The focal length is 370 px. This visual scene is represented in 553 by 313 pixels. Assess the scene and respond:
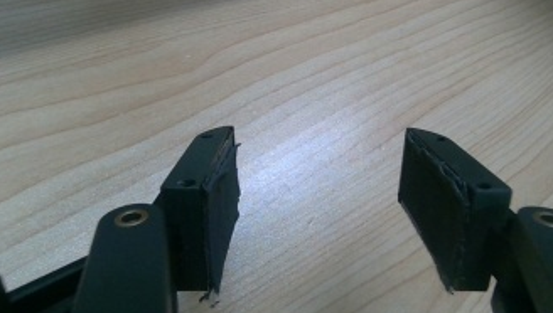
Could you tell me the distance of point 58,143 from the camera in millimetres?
129

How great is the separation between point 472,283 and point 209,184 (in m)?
0.063

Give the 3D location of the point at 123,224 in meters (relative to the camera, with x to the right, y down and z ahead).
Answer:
(-0.030, 0.013, 0.073)

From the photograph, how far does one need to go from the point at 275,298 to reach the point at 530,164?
0.146 metres

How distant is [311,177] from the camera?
0.473 ft

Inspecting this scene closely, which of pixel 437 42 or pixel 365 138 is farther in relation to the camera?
pixel 437 42

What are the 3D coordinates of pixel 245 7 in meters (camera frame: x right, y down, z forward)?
(-0.015, -0.074, 0.183)

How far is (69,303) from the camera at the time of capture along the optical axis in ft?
0.222

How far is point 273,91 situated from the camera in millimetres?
161

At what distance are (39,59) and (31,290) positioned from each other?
0.108m

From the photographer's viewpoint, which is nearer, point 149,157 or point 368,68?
point 149,157

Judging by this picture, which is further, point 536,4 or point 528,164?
point 536,4

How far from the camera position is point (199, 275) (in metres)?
0.082

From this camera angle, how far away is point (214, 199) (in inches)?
3.28

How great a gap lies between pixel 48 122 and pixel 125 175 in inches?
1.33

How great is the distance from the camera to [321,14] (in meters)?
0.194

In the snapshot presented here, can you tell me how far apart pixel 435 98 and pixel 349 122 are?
0.054m

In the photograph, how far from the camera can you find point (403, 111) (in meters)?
0.173

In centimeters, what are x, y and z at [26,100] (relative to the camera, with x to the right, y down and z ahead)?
(-8.8, -2.0, 13.4)

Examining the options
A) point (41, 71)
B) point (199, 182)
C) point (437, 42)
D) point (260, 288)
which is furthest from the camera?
point (437, 42)

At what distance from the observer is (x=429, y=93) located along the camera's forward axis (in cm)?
18.4

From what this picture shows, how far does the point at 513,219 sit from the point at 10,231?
134mm

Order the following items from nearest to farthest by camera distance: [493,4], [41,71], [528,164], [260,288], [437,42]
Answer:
[260,288]
[41,71]
[528,164]
[437,42]
[493,4]
